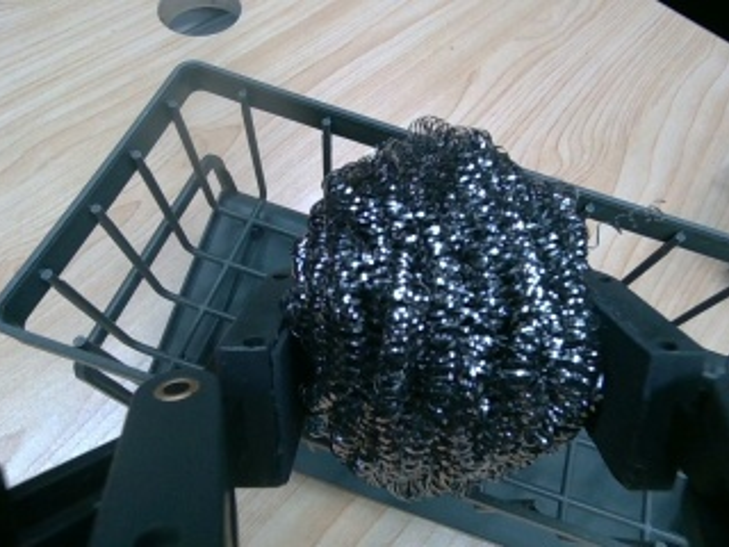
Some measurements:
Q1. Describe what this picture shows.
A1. A black gripper holds a shiny metal scourer over a dark wire basket on a wooden table.

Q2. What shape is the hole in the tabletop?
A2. Round

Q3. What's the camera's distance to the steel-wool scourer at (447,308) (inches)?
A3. 2.6 inches

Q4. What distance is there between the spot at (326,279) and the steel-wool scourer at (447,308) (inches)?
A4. 0.7 inches

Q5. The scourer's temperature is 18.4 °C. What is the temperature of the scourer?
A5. 18.4 °C

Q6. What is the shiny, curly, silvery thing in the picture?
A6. It is a metal scouring pad.

